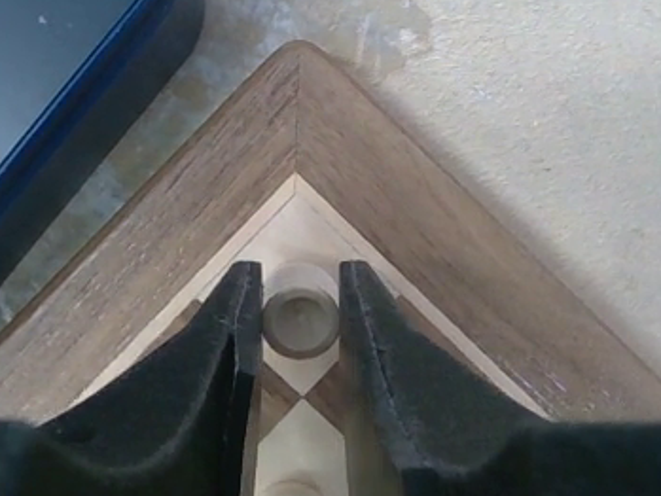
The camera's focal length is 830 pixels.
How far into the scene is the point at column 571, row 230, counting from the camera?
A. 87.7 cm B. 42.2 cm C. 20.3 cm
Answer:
C
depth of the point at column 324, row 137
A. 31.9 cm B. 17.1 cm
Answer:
B
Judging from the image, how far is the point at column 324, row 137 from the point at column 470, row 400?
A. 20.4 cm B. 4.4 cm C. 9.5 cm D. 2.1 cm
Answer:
C
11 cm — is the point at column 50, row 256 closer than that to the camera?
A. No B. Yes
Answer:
A
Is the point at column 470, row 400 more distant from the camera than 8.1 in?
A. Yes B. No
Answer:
B
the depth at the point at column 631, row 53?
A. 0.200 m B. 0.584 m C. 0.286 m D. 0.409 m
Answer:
A
